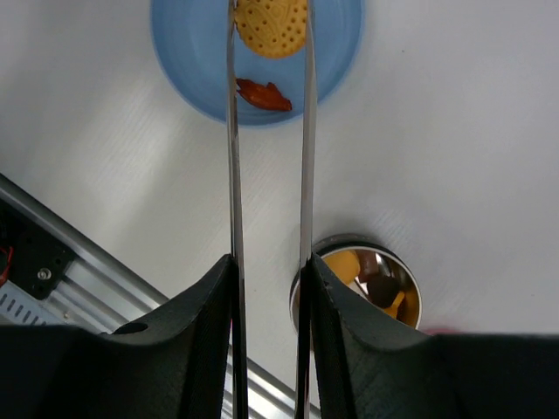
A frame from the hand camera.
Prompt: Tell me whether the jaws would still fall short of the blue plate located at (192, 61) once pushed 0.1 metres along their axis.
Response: yes

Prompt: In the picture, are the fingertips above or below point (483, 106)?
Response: below

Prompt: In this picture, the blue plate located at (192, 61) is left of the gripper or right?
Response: left

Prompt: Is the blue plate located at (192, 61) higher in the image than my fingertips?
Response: yes

